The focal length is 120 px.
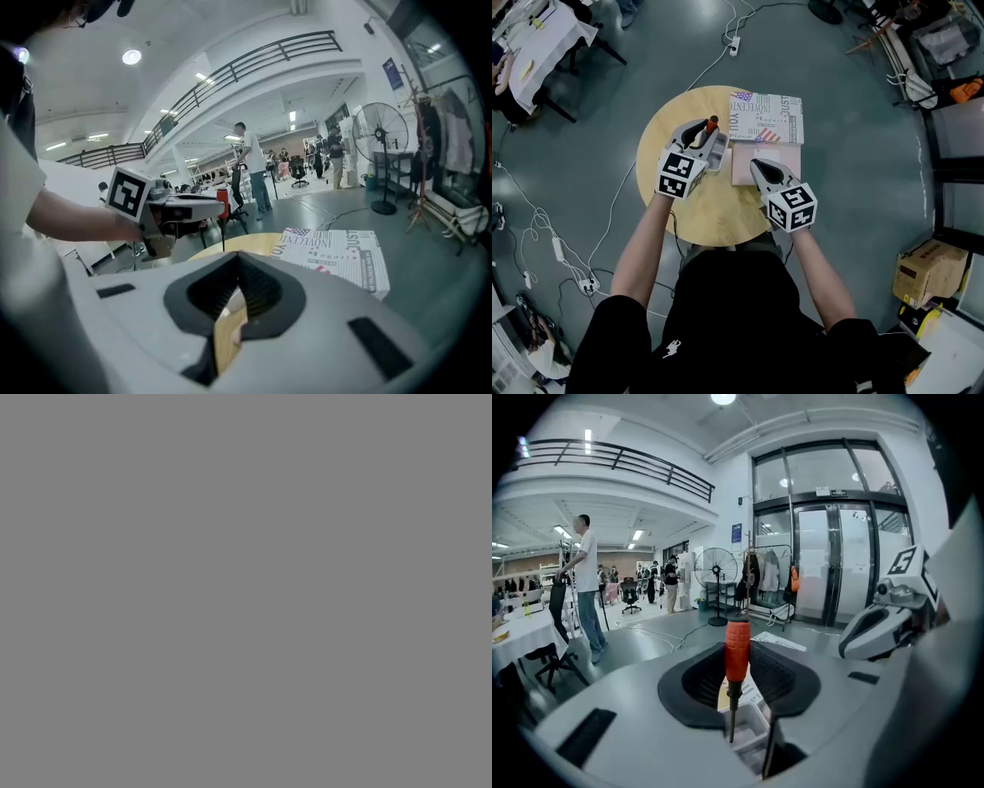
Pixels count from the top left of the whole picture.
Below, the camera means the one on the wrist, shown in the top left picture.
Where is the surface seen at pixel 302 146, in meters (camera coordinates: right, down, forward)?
(2.844, -2.329, 4.752)

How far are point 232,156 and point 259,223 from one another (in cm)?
334.3

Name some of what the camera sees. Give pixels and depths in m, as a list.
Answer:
- screwdriver (224,195): 0.209 m

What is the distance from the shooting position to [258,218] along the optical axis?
2.118m

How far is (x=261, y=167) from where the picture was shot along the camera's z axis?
1.970 meters

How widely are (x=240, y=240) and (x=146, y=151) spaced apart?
6.046m

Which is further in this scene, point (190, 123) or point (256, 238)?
point (190, 123)

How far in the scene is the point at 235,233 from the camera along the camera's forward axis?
1.909 metres

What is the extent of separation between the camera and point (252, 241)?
47.0cm

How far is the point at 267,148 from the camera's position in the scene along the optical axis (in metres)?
5.296

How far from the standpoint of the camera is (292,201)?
249.2cm

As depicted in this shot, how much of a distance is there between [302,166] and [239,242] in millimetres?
3930

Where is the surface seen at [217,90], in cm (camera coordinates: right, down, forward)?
(-56.5, -271.3, 231.3)

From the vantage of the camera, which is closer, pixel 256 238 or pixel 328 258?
pixel 328 258

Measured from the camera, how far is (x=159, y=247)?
0.564 feet

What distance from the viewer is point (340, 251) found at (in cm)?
19.2

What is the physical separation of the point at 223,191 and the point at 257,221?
196.8 cm

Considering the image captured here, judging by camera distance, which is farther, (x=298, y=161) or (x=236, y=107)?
(x=298, y=161)
